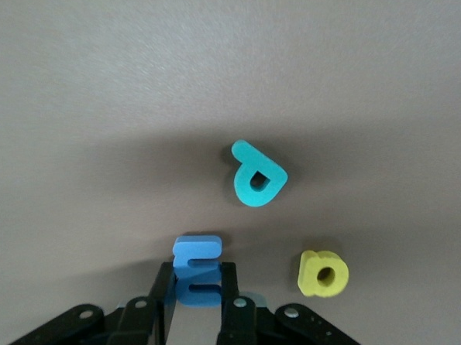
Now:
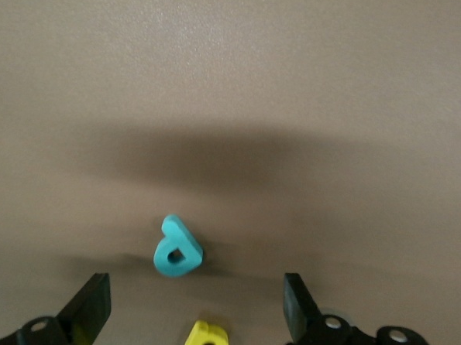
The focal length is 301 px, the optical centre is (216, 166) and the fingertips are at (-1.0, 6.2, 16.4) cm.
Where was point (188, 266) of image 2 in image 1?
[275, 187]
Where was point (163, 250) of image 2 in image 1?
[243, 178]
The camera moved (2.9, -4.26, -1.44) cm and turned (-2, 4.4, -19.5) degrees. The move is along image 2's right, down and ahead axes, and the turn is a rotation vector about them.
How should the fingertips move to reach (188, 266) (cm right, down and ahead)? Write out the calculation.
Same point in image 1: (275, 187)
Lens distortion: small
Corrected for the turn = (275, 187) rotated by (2, -4.4, 19.5) degrees = (243, 191)
Shift in y = 191 - 266 = -75 px
Pixels from centre = 191 - 166 = 25 px
Depth = (focal length * move down - pixels from centre * move ahead) / shift = (301 * (-4.26) - 25 * (-1.44)) / (-75) = (-1282.26 - (-36)) / (-75) = -1246.26 / (-75) = 16.6 cm
Right of the camera = (x - centre x) * depth / focal length = (188 - 216) * 16.6 / 301 = -1.5 cm
Down from the camera = (y - centre y) * depth / focal length = (266 - 166) * 16.6 / 301 = 5.5 cm
Offset = (right, down, depth) - fingertips = (-1.5, 5.5, 16.6) - (-1.0, 6.2, 16.4) = (-0.5, -0.7, 0.2) cm
Would closing now pinch that exact spot? yes
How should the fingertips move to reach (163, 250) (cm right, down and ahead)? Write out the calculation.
Same point in image 1: (243, 178)
Lens distortion: small
Corrected for the turn = (243, 178) rotated by (2, -4.4, 19.5) degrees = (216, 172)
Shift in y = 172 - 250 = -78 px
Pixels from centre = 172 - 166 = 6 px
Depth = (focal length * move down - pixels from centre * move ahead) / shift = (301 * (-4.26) - 6 * (-1.44)) / (-78) = (-1282.26 - (-8.64)) / (-78) = -1273.62 / (-78) = 16.3 cm
Right of the camera = (x - centre x) * depth / focal length = (163 - 216) * 16.3 / 301 = -2.9 cm
Down from the camera = (y - centre y) * depth / focal length = (250 - 166) * 16.3 / 301 = 4.5 cm
Offset = (right, down, depth) - fingertips = (-2.9, 4.5, 16.3) - (-1.0, 6.2, 16.4) = (-1.9, -1.7, -0.1) cm
Would closing now pinch that exact spot? maybe
